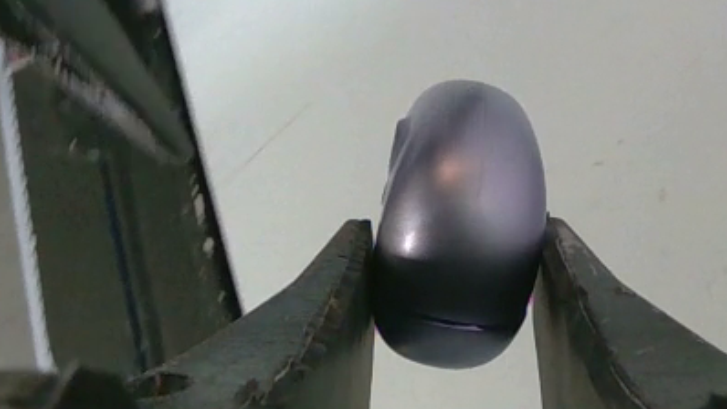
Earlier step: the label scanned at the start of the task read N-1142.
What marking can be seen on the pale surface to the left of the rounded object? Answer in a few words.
A thin, faint diagonal line
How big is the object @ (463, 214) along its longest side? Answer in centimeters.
4.9
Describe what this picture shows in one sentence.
Two dark gripper fingers hold a smooth, rounded, dark grey object above a pale surface, with a dark green structure at the left.
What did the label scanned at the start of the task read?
The label read N-1142.
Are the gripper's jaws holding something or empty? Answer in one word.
Holding
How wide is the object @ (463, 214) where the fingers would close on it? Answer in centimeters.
2.6
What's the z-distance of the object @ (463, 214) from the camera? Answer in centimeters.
12.2
